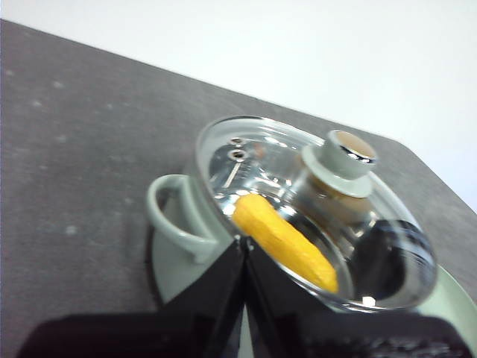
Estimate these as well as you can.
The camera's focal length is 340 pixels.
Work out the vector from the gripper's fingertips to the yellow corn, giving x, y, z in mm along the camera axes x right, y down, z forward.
[38, 32, 192]
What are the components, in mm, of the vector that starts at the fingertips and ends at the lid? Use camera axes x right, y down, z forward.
[88, 16, 254]
